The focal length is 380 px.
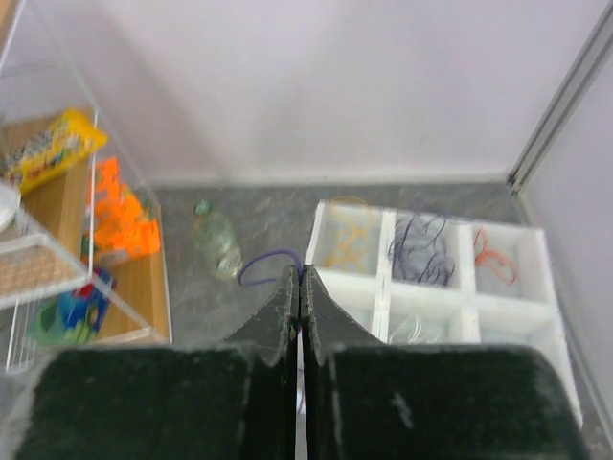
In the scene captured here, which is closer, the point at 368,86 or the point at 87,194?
the point at 87,194

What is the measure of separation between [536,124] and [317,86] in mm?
412

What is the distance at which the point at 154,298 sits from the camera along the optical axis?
62.6 cm

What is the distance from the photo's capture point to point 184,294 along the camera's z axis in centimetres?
64.2

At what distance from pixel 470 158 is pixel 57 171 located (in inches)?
27.96

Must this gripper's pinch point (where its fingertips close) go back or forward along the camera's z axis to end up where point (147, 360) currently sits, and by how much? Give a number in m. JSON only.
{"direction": "back", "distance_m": 0.116}

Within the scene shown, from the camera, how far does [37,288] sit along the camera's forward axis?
0.382 meters

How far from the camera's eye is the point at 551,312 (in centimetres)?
51.4

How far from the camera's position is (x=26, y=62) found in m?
0.588

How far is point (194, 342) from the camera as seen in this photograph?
1.941ft

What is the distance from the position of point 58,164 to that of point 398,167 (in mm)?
598

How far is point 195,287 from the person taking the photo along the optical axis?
2.128ft

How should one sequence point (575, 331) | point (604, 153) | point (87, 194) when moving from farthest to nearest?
point (575, 331) > point (604, 153) > point (87, 194)

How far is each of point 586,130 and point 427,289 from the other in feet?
1.218

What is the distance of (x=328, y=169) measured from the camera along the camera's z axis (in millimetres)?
787

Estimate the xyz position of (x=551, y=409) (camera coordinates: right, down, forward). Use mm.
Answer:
(21, 15, 31)

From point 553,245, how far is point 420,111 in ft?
1.139

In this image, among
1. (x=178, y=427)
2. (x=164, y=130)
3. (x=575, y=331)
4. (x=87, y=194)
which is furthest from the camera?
(x=164, y=130)

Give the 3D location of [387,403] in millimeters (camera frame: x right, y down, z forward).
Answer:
(7, 15, 31)

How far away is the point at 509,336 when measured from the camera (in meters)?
0.569

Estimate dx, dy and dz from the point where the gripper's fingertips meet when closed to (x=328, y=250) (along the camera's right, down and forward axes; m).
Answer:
(0.044, 0.018, 0.525)

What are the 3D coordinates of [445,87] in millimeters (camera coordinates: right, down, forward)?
(238, -240, 626)

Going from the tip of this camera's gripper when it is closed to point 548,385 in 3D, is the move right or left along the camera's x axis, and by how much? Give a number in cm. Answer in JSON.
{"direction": "right", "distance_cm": 2.3}

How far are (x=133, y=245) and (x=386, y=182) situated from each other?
19.66 inches

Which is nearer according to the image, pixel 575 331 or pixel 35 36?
pixel 35 36

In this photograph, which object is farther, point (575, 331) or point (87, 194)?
point (575, 331)

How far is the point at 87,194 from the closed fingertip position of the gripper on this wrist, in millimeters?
418
